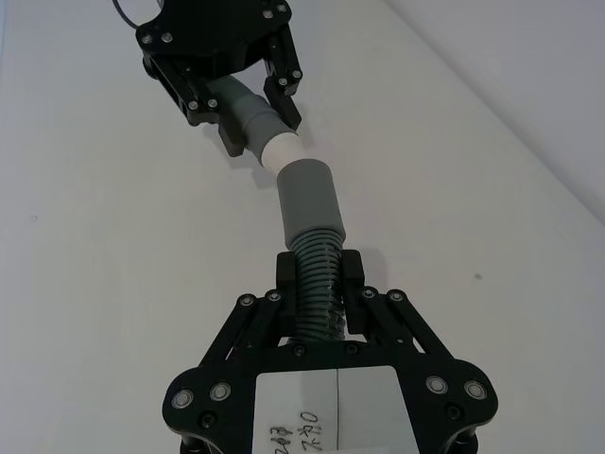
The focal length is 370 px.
**Question:** checking depth order, the surface at (351, 365) or the surface at (262, 437) nearer the camera?
**Answer:** the surface at (262, 437)

**Question:** which one is more distant the surface at (398, 311) or the surface at (508, 427)
**Answer:** the surface at (508, 427)

**Question:** Which sits in front relative to the camera, the surface at (211, 83) or the surface at (41, 119)?
**Answer:** the surface at (211, 83)

**Question:** From this vantage point, how far off is the surface at (320, 232)? I need it in cm. No need to be exact. Spell it out.
**Answer:** seventeen centimetres

